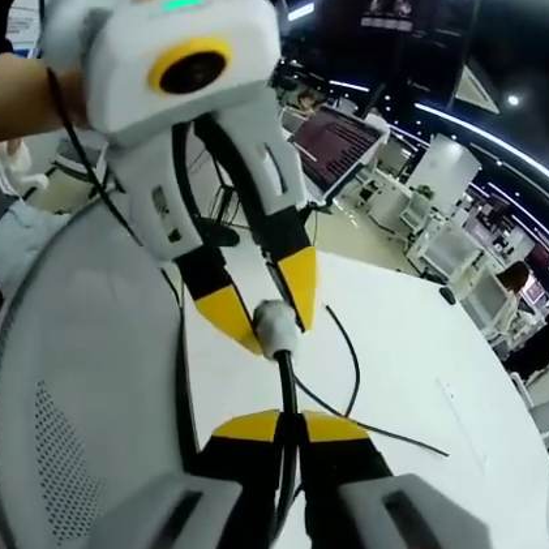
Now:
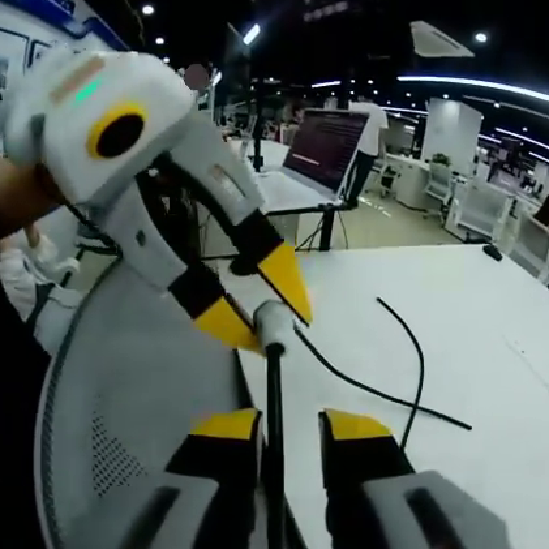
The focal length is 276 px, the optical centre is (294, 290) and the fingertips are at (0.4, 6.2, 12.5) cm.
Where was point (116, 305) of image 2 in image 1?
[84, 248]
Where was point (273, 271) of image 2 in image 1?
[291, 274]
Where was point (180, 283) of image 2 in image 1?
[189, 258]
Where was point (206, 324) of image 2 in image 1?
[207, 308]
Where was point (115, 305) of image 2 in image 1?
[82, 248]
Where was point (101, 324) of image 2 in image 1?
[63, 267]
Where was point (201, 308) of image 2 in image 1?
[207, 291]
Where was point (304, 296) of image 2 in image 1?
[310, 305]
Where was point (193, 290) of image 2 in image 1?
[203, 271]
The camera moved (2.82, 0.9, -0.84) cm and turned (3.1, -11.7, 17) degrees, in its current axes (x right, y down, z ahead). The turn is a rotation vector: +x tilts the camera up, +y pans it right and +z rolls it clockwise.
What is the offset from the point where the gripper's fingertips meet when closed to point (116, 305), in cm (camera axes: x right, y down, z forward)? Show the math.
Match in image 1: (84, 248)
Lens distortion: too large to triangulate
Depth ~ 20.0 cm
Right of the camera ~ -15.2 cm
Down from the camera ~ 1.3 cm
From the fingertips = (right, down, depth) - fingertips = (-15.2, 1.3, 20.0) - (0.4, 6.2, 12.5) = (-15.6, -4.9, 7.5) cm
Between the fingers? no
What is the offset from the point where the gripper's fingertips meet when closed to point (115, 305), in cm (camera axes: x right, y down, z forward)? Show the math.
Match in image 1: (82, 248)
Lens distortion: too large to triangulate
Depth ~ 19.8 cm
Right of the camera ~ -15.2 cm
Down from the camera ~ 1.3 cm
From the fingertips = (right, down, depth) - fingertips = (-15.2, 1.3, 19.8) - (0.4, 6.2, 12.5) = (-15.6, -4.9, 7.3) cm
Between the fingers? no
